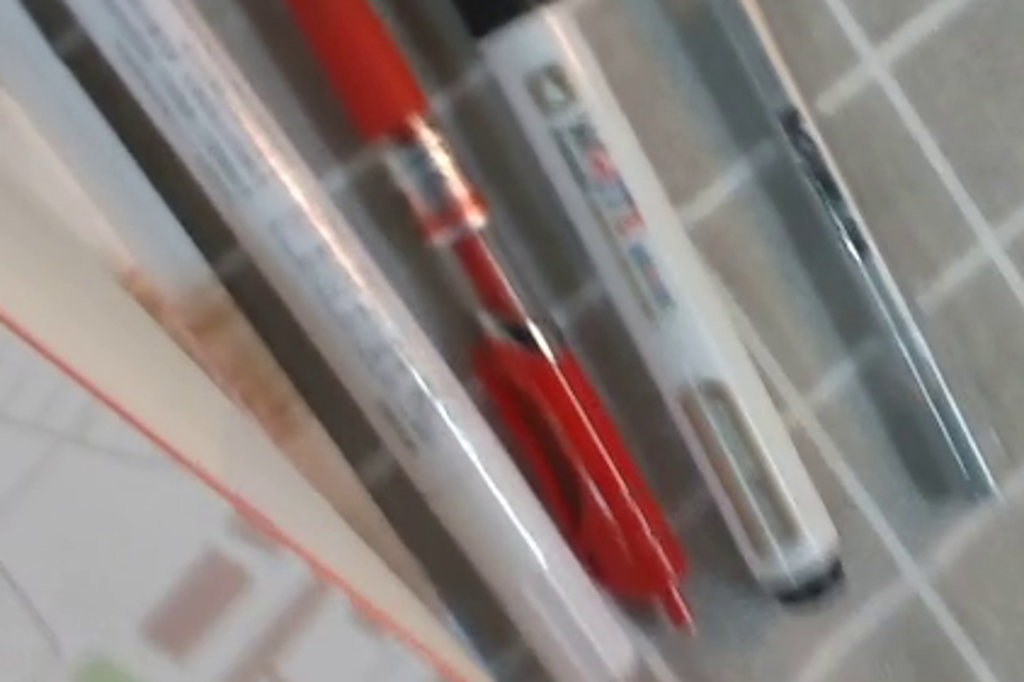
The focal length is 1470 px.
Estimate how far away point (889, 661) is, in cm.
27.0
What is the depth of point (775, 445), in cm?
24.4
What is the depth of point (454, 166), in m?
0.23
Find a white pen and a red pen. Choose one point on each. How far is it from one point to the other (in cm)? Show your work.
White pen: at (316, 292), depth ≈ 22.4 cm
Red pen: at (561, 430), depth ≈ 24.0 cm
Offset in the image plane ≈ 4.2 cm
Depth offset = 24.0 − 22.4 = 1.6 cm
Total distance = √(offset in the image plane² + depth offset²) = √(4.2² + 1.6²) = 4.5 cm
